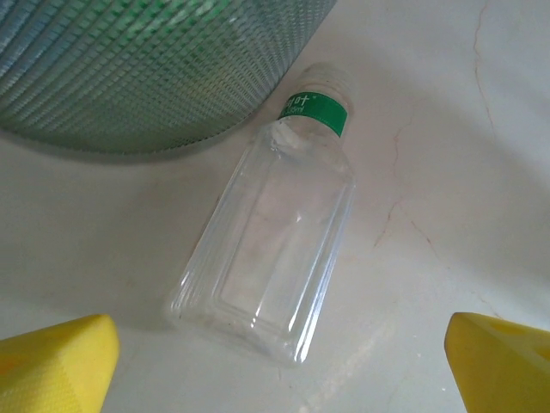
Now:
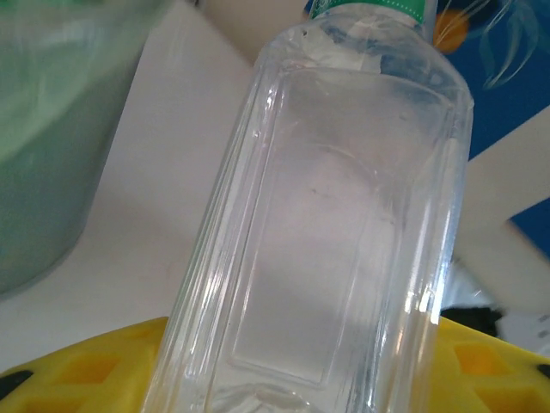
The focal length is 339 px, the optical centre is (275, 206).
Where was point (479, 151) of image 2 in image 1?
out of view
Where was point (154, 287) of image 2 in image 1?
[381, 164]
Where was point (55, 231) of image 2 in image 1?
[312, 19]
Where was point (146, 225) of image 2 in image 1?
[365, 70]
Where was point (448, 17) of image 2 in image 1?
out of view
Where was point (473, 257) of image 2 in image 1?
out of view
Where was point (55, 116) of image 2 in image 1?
out of view
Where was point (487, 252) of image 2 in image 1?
out of view
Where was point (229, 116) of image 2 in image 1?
out of view
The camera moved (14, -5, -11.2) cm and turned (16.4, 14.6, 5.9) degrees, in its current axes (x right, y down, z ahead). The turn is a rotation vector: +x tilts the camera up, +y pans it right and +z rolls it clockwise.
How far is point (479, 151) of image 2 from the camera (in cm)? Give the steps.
Same point in image 1: out of view, so can't triangulate
Depth by eye: about 57.8 cm
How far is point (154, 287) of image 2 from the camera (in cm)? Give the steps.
Same point in image 1: (381, 164)
Lens distortion: small
Corrected for the turn = (381, 164) rotated by (-16.4, -14.6, -5.9) degrees = (291, 256)
Disparity in x = 291 - 154 = 137 px
Pixels from centre = 291 - 275 = 16 px
Depth = (focal length * move right - pixels from centre * move ahead) / disparity = (339 * 14 - 16 * (-11.2)) / 137 = (4746 - (-179.2)) / 137 = 4925.2 / 137 = 36.0 cm
